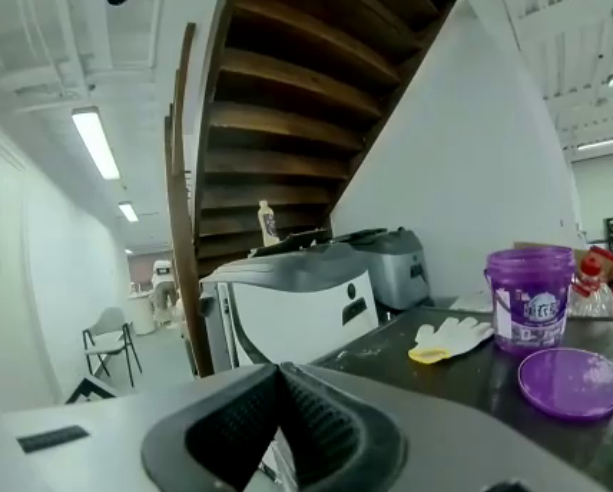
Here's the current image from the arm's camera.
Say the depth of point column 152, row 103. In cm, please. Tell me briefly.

From the lens, point column 152, row 103 is about 147.4 cm away.

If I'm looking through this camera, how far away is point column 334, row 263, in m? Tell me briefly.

The camera is separated from point column 334, row 263 by 0.679 m.

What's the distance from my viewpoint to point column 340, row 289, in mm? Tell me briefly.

Looking through the camera, point column 340, row 289 is about 656 mm away.

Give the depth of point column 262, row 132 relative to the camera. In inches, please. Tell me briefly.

Point column 262, row 132 has a depth from the camera of 44.7 in.

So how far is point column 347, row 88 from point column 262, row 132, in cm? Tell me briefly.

Going straight from point column 347, row 88 to point column 262, row 132 covers 62.1 cm.

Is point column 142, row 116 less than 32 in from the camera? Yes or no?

no

